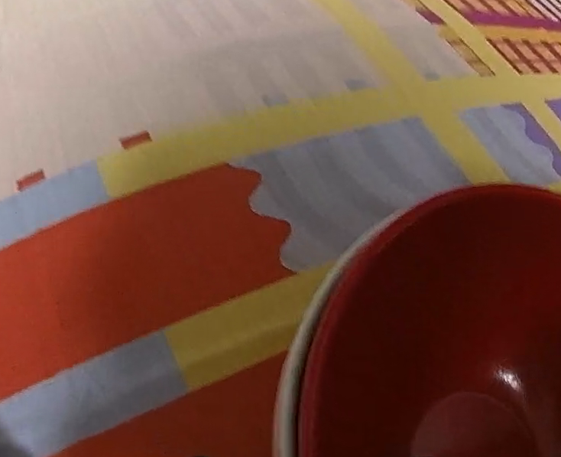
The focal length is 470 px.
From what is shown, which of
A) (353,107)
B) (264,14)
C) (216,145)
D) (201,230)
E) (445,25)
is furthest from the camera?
(445,25)

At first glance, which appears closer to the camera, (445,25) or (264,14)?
(264,14)

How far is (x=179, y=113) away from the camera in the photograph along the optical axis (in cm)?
21.2

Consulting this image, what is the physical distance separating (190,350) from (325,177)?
9.3 cm

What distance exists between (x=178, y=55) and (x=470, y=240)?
189 mm

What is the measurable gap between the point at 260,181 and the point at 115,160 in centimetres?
6.3

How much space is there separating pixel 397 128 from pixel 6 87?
0.20 meters

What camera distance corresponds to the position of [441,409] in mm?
115

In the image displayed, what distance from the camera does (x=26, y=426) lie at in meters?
0.13

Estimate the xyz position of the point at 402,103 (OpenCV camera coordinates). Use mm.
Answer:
(62, -68, 237)

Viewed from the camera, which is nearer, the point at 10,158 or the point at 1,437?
the point at 1,437

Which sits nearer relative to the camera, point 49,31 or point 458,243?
point 458,243

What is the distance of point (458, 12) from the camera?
1.026 feet

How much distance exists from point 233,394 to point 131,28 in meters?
0.21

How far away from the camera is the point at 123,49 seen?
9.22 inches

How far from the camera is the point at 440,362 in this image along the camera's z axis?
114 millimetres

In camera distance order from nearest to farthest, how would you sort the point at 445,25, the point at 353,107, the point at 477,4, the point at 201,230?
1. the point at 201,230
2. the point at 353,107
3. the point at 445,25
4. the point at 477,4

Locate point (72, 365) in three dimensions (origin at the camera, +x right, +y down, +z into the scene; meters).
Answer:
(-0.072, 0.043, 0.145)

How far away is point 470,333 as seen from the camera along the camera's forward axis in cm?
11.5

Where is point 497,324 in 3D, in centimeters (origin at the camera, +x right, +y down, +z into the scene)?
(5.9, 2.4, 11.5)

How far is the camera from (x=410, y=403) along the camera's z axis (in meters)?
0.11

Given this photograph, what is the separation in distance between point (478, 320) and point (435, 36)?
0.769 ft

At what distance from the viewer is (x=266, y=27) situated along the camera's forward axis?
0.26 metres
